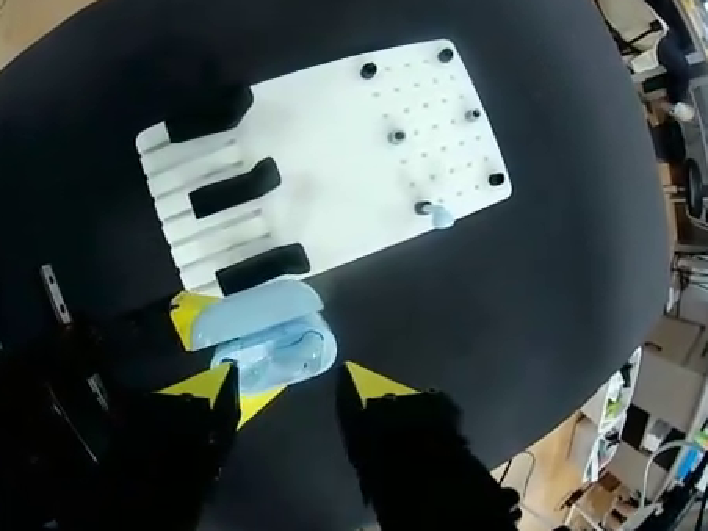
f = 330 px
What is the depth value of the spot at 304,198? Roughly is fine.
Approximately 0.24 meters
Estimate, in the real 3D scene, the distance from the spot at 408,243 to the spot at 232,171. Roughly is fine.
Approximately 0.15 meters
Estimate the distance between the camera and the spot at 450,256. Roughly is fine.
Approximately 0.28 meters
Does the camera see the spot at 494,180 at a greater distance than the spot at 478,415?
No
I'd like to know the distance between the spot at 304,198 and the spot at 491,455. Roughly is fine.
Approximately 0.36 meters
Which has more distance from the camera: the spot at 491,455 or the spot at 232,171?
The spot at 491,455
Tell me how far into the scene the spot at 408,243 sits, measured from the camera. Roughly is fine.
Approximately 0.27 meters
